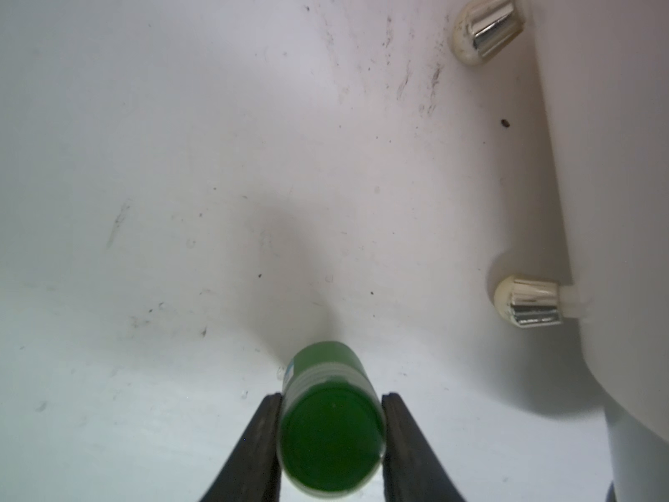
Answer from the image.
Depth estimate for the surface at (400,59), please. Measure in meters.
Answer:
0.133
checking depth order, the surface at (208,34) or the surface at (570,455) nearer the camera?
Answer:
surface at (208,34)
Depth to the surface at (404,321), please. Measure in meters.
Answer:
0.135
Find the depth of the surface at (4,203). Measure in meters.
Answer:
0.100
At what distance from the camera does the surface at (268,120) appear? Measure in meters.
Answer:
0.120
